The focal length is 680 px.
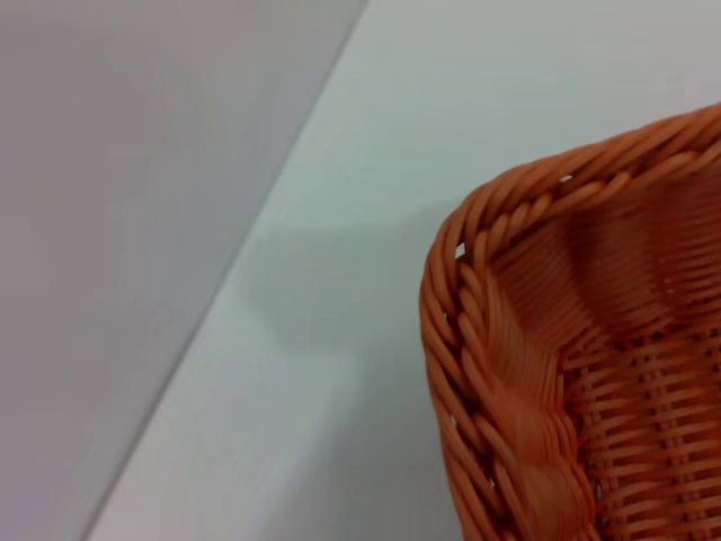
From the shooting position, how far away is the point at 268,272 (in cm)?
31.8

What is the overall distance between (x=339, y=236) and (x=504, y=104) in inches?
3.82

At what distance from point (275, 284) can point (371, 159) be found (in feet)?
0.242

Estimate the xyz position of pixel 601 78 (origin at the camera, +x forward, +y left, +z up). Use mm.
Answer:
(311, -111, 88)

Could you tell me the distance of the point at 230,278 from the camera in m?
0.321

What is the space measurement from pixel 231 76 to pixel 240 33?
17 mm

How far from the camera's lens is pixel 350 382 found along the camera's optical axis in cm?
29.6

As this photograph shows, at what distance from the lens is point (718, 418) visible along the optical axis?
24.5cm

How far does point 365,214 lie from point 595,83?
0.118 meters

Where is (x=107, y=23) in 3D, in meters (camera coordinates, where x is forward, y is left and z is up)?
(0.208, 0.074, 0.075)

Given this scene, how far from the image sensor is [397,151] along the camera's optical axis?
0.321m

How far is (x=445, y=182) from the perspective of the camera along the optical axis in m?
0.311

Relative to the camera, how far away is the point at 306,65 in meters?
0.321

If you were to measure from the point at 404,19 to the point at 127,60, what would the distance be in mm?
163

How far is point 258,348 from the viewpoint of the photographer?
0.311m

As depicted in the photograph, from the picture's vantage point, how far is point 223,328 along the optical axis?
31.7cm

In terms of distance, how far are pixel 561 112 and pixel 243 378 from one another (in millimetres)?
186

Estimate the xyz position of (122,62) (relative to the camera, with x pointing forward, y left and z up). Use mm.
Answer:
(220, 73, 67)
